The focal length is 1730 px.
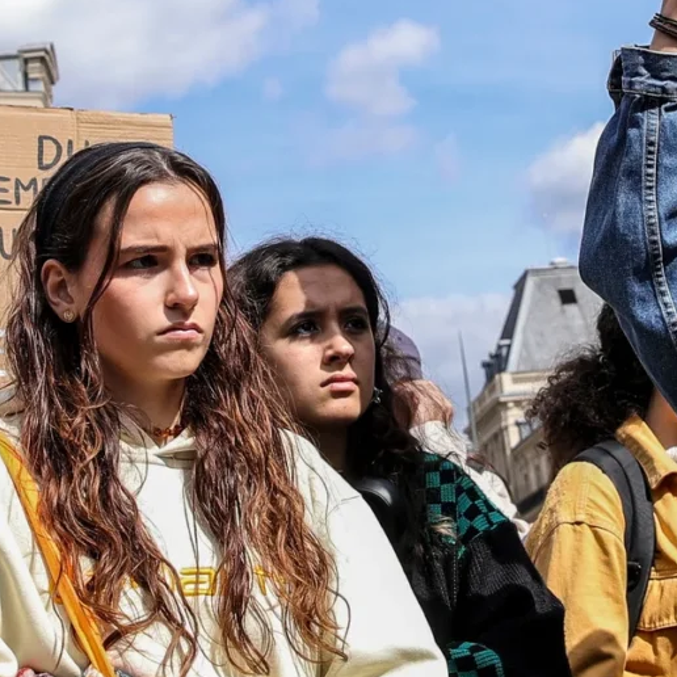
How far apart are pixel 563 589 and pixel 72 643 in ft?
4.89

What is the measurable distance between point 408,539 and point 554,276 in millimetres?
58153

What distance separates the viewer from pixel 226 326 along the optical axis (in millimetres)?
2807

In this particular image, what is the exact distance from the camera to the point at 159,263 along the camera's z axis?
2.60 metres

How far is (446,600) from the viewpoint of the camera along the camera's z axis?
3.24m

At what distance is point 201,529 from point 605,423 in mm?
1732

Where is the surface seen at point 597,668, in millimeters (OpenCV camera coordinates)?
(504, 640, 3418)

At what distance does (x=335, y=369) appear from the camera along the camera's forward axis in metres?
3.51

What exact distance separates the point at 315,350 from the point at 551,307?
5741 cm

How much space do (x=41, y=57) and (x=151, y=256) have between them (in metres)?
37.5

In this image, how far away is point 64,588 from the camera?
2.28m

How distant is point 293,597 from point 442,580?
2.78ft

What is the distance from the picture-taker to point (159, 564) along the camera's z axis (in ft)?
7.87

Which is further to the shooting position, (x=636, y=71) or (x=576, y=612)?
(x=576, y=612)

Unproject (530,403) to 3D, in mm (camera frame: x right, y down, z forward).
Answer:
(511, 172, 4619)

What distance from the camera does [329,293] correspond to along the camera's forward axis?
11.8 feet

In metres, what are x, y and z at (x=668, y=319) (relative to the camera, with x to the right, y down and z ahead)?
(0.52, -0.03, 2.74)

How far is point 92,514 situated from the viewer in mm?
2364

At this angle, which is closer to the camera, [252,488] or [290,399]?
[252,488]

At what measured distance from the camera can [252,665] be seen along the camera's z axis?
7.88ft

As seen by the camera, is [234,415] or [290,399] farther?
[290,399]
